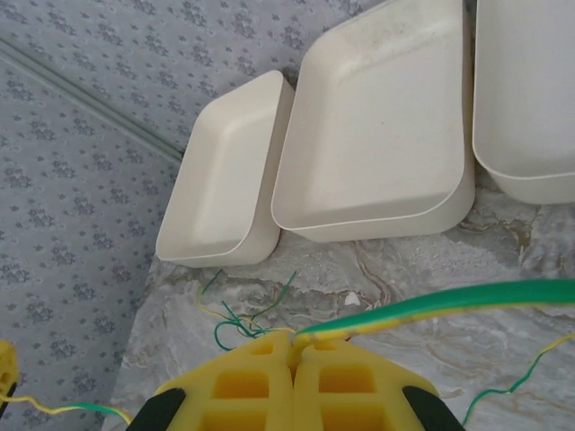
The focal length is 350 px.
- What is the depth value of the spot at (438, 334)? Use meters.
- 0.363 meters.
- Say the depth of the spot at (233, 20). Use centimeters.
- 59.5 centimeters.
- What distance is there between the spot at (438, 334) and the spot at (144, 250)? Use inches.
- 28.2 inches.
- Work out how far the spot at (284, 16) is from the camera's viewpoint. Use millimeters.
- 577 millimeters.
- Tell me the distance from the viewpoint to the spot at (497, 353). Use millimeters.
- 325 millimeters.
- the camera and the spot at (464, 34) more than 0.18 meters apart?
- Yes.
